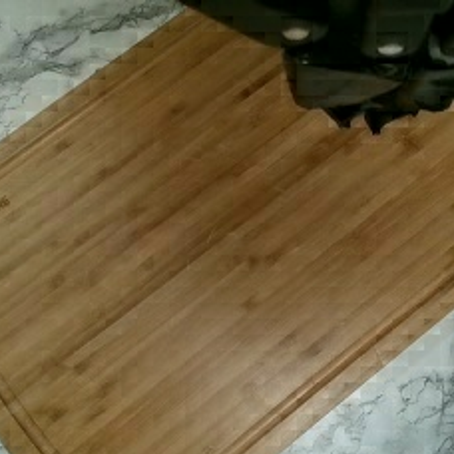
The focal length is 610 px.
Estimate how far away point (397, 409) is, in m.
0.416
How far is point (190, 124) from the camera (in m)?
0.449
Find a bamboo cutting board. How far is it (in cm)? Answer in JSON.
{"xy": [218, 259], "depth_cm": 42.6}
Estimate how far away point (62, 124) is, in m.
0.454
